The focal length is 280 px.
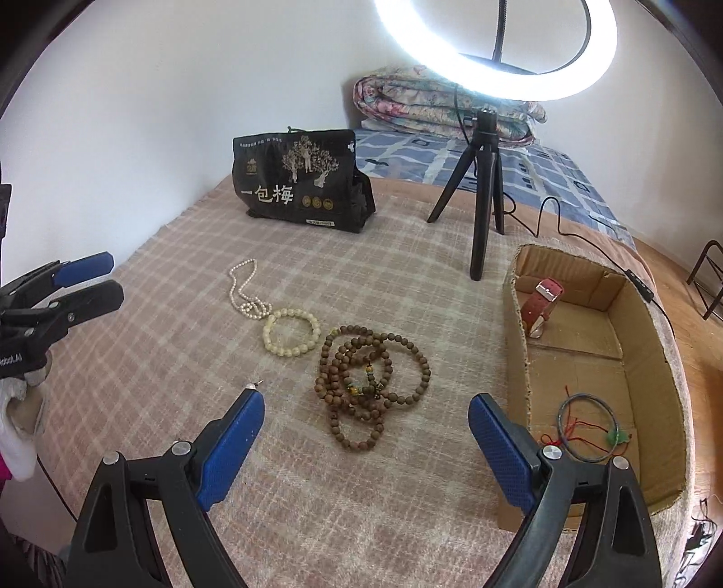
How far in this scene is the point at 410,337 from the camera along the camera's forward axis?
0.257m

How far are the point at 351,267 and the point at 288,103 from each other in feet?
2.325

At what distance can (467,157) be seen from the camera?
0.948ft

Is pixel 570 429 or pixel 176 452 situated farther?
pixel 570 429

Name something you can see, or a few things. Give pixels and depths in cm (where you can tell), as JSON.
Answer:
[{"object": "tripod", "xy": [484, 195], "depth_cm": 27.9}, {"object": "red watch", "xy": [542, 303], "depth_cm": 20.0}, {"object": "cardboard box", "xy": [655, 362]}, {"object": "cream bead bracelet", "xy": [292, 334]}, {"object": "black snack bag", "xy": [303, 179], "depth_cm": 36.1}, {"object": "white pearl necklace", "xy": [244, 290]}]

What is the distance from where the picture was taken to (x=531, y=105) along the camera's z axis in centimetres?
63.4

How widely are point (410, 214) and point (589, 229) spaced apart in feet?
1.225

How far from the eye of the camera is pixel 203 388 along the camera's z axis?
0.226 metres

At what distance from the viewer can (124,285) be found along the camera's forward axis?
342 millimetres

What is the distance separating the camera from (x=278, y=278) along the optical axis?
1.059ft

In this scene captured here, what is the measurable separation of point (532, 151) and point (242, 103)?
44.64 inches

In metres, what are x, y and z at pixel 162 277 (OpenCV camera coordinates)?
(-0.310, -0.057, 0.344)

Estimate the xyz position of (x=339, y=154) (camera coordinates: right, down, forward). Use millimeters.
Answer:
(-31, -206, 316)

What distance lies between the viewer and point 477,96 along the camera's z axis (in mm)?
712

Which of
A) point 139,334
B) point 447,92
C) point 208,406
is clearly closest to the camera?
point 208,406

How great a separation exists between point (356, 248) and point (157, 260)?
1.139 feet

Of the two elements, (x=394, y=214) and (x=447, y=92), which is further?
(x=447, y=92)

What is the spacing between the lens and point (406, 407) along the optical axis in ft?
0.687
